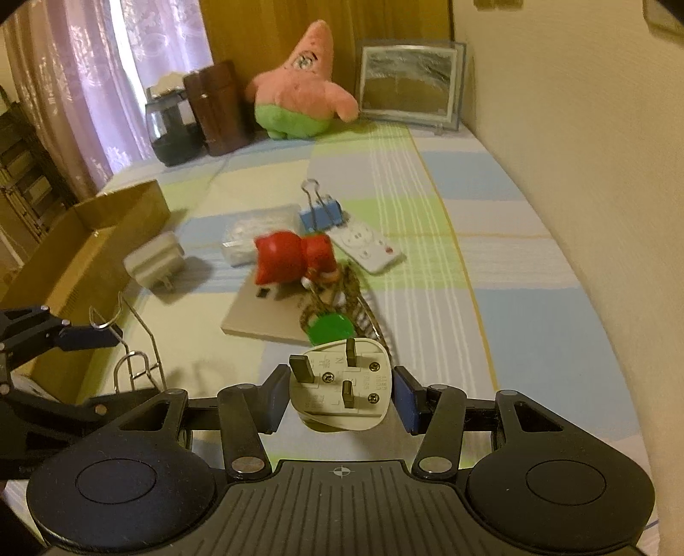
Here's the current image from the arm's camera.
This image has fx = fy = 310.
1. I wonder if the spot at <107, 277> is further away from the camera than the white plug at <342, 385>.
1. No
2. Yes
2
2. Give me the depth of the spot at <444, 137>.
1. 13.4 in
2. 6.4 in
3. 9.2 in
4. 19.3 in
4
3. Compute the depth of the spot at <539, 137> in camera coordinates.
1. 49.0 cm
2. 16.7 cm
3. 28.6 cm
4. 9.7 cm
3
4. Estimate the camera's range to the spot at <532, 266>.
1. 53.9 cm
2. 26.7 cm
2
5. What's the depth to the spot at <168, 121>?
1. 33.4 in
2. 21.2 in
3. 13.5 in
2
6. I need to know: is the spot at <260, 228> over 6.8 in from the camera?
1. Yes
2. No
1
